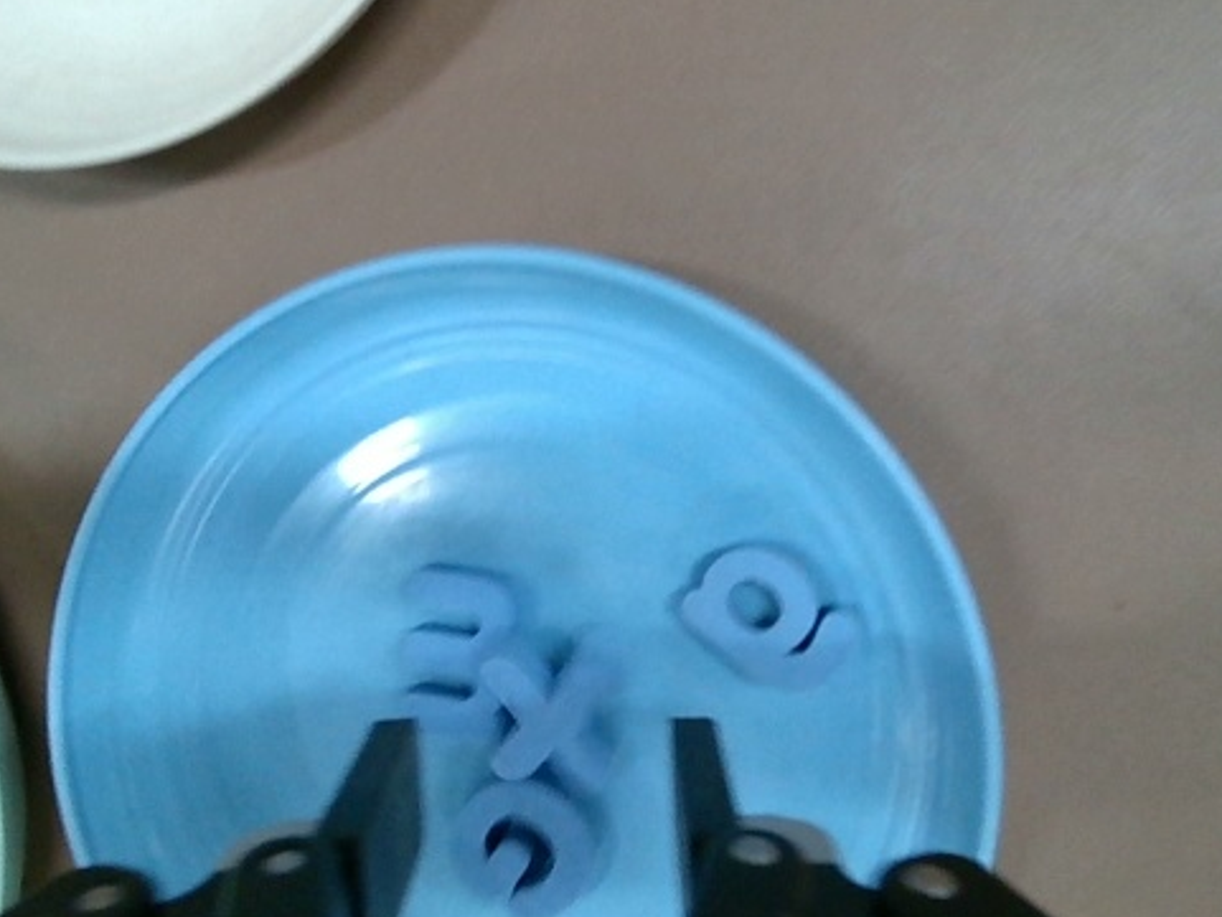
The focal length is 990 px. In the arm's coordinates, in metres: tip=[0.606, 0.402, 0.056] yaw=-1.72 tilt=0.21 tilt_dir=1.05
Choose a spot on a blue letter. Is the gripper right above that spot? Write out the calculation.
Blue letter: at (547, 712)
Spot straight below the gripper: (595, 681)
Gap right in the picture ≈ -0.010 m
Gap up in the picture ≈ -0.008 m
Picture right, in the arm's axes = (cos(yaw), sin(yaw)) = (cos(-1.72), sin(-1.72)) = (-0.149, -0.989)
Picture up, in the arm's axes = (-sin(yaw), cos(yaw)) = (0.989, -0.149)
Move = gap right · picture right + gap up · picture up = -0.010 · (-0.149, -0.989) + (-0.008) · (0.989, -0.149) = (-0.006, 0.011) m
Target = tip + move = (0.606, 0.402) + (-0.006, 0.011) = (0.600, 0.413) m
Distance to move = √((-0.006)² + 0.011²) = 0.013 m
Lined up (within 0.02 m)? 0.013 < 0.02, so yes
